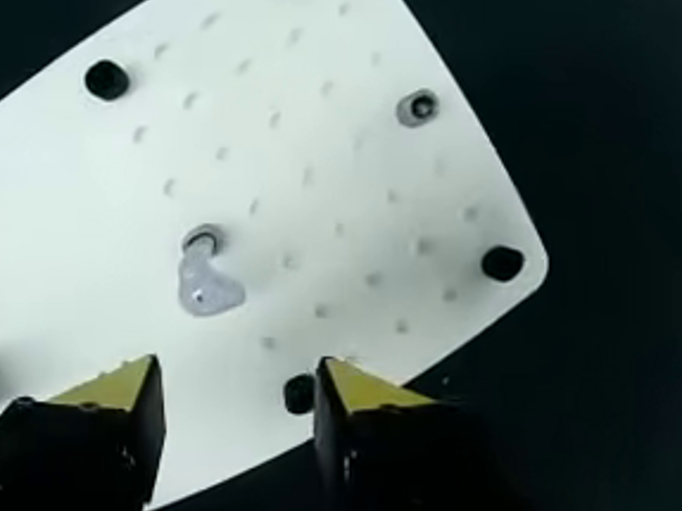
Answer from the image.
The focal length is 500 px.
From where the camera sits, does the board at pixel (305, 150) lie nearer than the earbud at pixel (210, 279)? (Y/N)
N.
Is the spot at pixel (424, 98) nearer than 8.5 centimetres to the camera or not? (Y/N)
N.
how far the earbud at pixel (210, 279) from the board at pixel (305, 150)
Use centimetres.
5.4
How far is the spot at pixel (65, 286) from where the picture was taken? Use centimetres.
15.0
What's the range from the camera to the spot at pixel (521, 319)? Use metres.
0.186
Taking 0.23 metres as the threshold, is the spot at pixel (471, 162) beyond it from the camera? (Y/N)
N.
